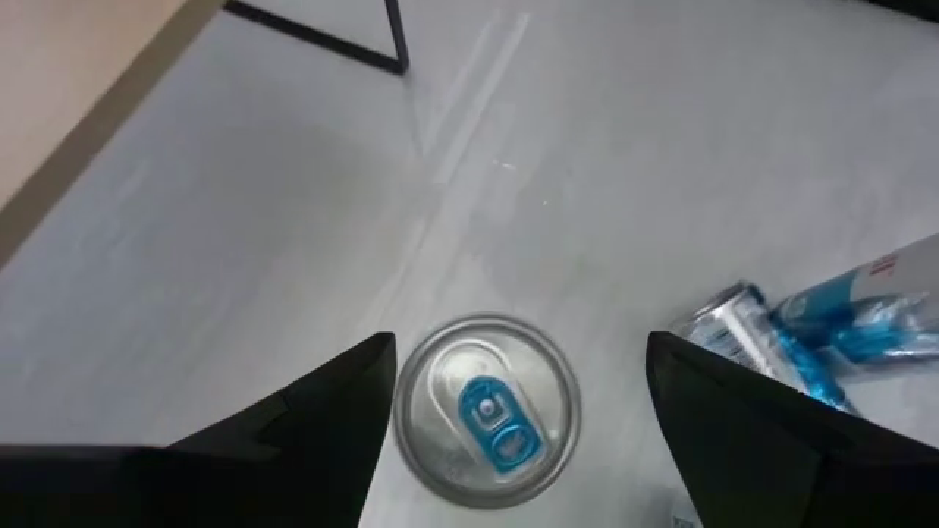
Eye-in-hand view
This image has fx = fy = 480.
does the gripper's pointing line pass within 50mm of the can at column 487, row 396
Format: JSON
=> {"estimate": true}
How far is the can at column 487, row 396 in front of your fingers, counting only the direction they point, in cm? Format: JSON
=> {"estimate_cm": 1.2}
